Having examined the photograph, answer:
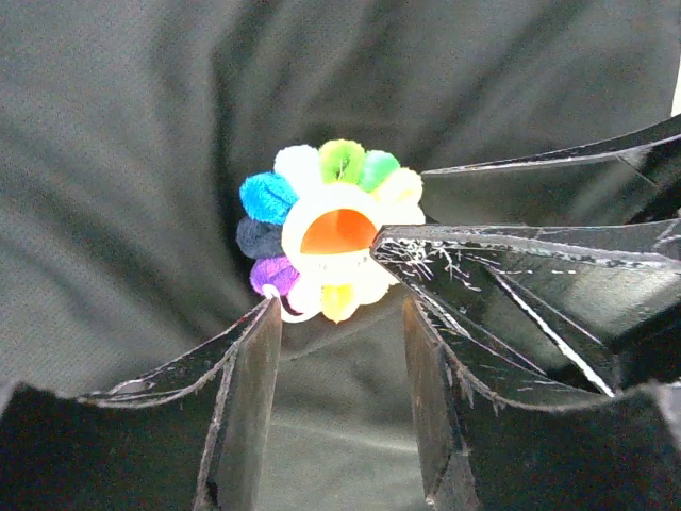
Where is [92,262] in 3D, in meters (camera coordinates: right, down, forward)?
(-0.089, 0.002, 0.145)

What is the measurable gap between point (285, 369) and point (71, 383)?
0.081 meters

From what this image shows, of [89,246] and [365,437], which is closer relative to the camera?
[89,246]

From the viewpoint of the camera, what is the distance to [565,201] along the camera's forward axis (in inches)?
5.84

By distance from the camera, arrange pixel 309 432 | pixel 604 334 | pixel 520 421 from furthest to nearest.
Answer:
1. pixel 309 432
2. pixel 604 334
3. pixel 520 421

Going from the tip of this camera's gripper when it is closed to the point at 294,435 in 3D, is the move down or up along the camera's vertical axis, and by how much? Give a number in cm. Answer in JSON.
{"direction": "down", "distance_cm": 6.4}

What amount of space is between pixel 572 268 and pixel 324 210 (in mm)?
76

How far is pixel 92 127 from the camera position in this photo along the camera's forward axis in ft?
0.445

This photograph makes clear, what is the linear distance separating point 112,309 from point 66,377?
0.100 feet

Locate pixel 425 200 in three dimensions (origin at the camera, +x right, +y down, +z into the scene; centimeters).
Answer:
(3.2, -2.3, 16.8)

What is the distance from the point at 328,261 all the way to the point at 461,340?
57mm

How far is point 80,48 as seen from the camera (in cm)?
13.0

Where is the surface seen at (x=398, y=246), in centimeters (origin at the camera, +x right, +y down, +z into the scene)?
(1.6, -0.3, 12.9)

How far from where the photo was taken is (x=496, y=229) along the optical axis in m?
0.119

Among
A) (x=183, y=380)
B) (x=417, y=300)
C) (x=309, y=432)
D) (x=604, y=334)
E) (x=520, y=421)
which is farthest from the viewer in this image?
(x=309, y=432)

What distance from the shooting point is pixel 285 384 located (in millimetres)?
183

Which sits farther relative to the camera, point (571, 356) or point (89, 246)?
point (89, 246)

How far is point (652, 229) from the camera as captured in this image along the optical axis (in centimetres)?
10.3

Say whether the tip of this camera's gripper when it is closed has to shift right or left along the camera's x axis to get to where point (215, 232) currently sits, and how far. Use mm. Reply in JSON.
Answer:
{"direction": "left", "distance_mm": 48}

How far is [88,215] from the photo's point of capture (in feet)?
0.463

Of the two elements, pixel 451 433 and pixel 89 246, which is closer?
pixel 451 433

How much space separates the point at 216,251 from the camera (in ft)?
0.518

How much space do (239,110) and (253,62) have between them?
17 millimetres

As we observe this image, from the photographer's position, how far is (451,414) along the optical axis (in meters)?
0.081

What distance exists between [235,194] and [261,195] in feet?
0.058

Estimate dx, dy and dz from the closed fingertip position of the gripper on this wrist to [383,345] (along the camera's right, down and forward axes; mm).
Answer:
(19, 23, 46)

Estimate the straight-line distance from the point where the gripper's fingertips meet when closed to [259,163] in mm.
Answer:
63
